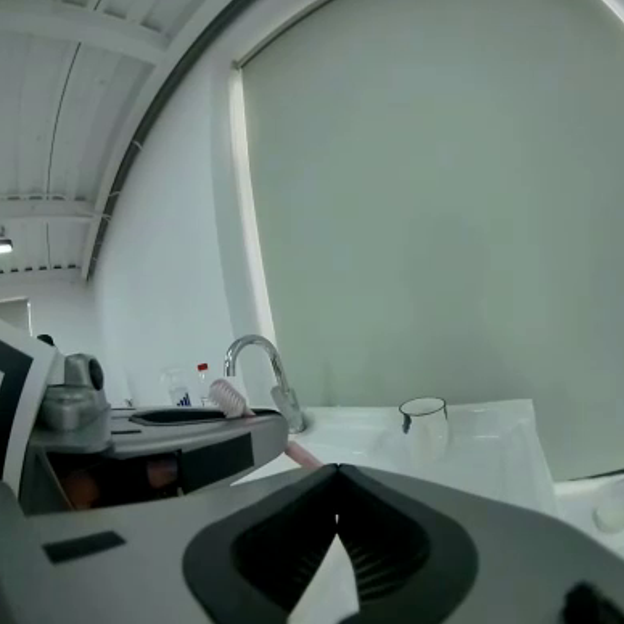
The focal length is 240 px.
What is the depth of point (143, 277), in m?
1.194
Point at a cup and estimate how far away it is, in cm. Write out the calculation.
Location: (423, 417)
Opposite edges: (402, 433), (447, 427)
Span in pixels = sqrt((447 - 402)**2 + (433 - 427)**2) = 45 px
True span ~ 7.0 cm
Depth = focal length * true span / span in pixels = 240 * 7.0 / 45 = 37.3 cm
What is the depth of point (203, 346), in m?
0.881
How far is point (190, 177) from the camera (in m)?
0.829
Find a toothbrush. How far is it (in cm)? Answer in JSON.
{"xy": [224, 394], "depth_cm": 13.5}
